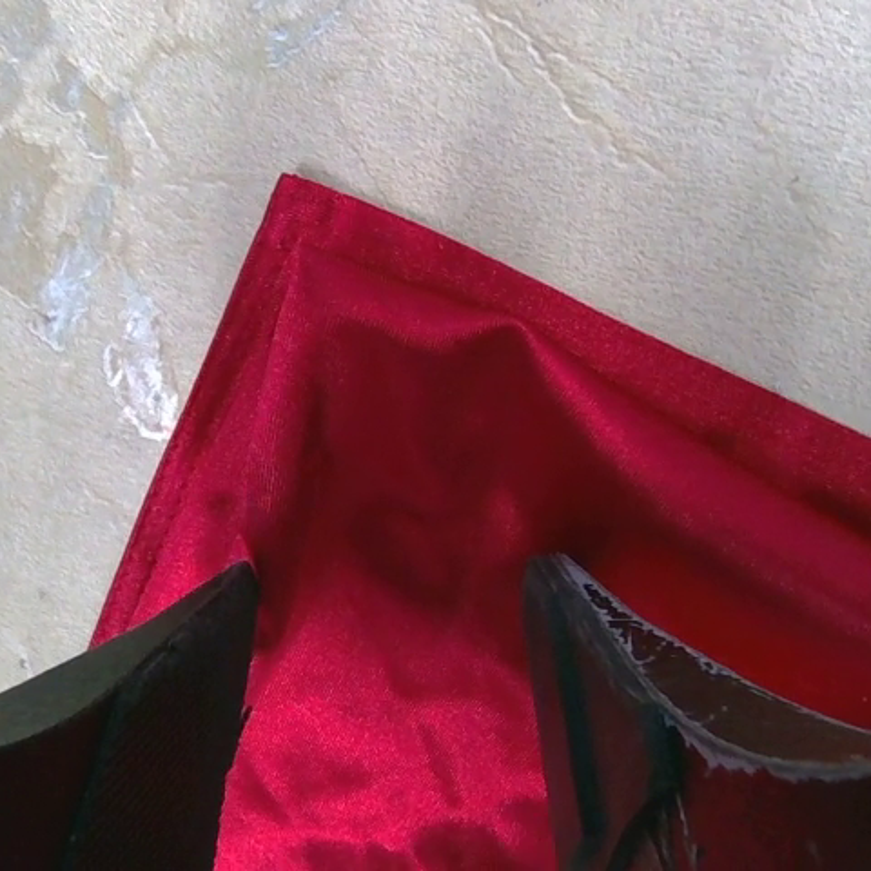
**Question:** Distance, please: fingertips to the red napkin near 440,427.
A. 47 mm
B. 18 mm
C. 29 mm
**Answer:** C

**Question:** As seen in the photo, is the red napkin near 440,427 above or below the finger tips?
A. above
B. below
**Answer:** A

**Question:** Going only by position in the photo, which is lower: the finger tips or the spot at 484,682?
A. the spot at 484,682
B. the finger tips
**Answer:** A

